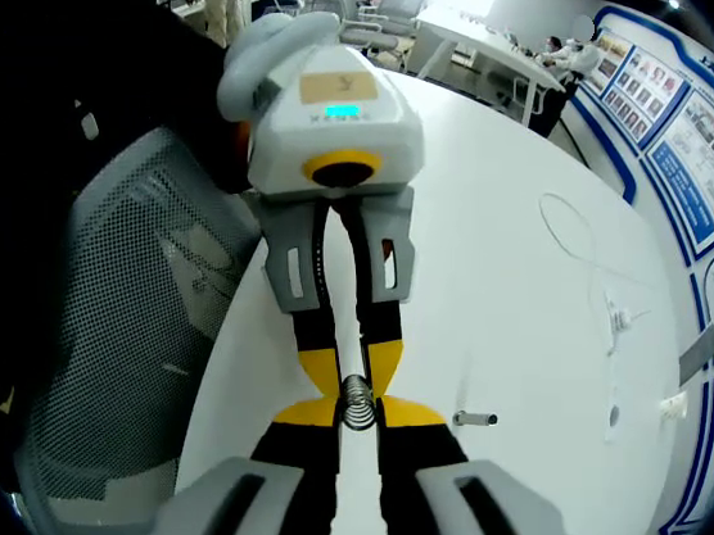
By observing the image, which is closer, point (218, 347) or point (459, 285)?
point (218, 347)

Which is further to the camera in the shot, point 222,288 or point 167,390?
point 222,288

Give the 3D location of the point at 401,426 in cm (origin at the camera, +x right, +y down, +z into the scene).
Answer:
(1.5, 5.3, 7.9)

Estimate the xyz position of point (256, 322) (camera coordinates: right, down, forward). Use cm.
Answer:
(-9.8, 5.3, 24.6)

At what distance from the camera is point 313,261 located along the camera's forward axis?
0.454ft

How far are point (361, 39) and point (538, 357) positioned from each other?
233.2 centimetres

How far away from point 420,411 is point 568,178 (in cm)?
68.4

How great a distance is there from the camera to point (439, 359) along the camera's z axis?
0.256m

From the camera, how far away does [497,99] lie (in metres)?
1.824

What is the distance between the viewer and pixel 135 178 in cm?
15.3

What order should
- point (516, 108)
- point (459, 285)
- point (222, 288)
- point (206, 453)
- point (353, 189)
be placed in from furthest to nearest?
point (516, 108), point (459, 285), point (222, 288), point (206, 453), point (353, 189)

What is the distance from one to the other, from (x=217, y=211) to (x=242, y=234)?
4.1cm

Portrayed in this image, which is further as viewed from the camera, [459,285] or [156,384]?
[459,285]

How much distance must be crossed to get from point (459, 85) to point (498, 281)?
2.778m

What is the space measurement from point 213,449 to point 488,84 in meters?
2.836

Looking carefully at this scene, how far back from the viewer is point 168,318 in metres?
0.203

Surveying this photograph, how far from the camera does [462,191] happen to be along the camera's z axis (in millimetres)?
373

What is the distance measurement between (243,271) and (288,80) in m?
0.250

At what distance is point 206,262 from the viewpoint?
9.58 inches

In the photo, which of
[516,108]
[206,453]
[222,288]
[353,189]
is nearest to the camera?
[353,189]

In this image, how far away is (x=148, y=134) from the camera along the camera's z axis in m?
0.149

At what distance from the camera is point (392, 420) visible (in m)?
0.084

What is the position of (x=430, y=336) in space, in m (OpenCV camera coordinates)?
(0.076, 0.072, 0.267)
